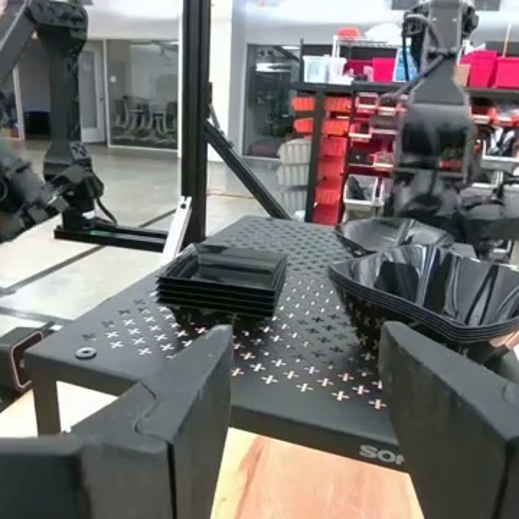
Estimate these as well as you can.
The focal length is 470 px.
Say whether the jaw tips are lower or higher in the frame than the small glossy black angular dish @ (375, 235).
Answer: lower
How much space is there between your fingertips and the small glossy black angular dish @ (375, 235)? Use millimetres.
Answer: about 345 mm
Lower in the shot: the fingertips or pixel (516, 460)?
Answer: pixel (516, 460)
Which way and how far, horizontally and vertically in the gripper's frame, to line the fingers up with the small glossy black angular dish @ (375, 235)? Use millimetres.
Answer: right: 98 mm, down: 75 mm
